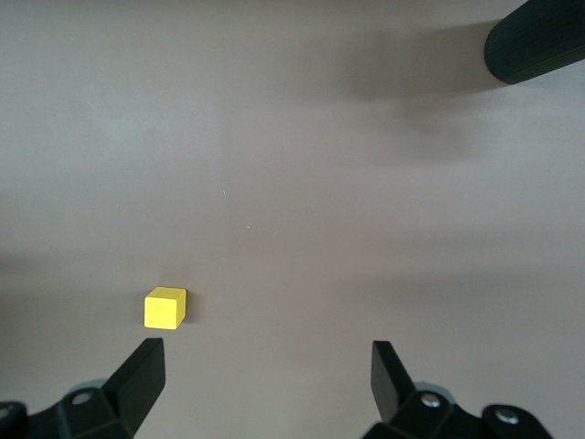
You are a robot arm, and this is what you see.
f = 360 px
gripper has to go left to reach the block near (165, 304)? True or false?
true
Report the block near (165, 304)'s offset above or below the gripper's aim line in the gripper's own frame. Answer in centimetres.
10.9 cm down
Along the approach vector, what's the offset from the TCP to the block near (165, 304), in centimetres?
36.2 cm
